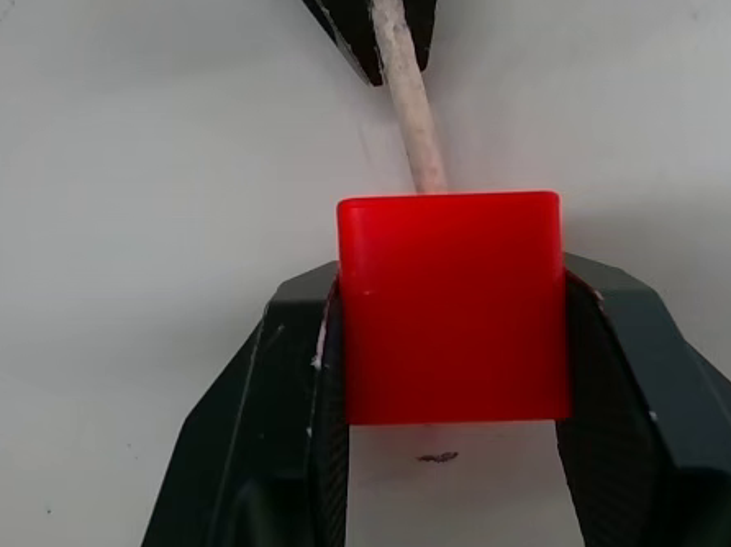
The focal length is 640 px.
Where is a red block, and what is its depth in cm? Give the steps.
Pixel: (451, 303)
Edges: (449, 195), (458, 421)
Size in the image = sqrt((458 - 449)^2 + (421 - 195)^2) = 226 px
Physical size: about 2.8 cm
Distance from the camera = focal length * physical size / size in the image = 640 * 2.8 / 226 = 7.9 cm
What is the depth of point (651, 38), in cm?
10.6
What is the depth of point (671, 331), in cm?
6.8
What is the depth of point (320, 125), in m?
0.105
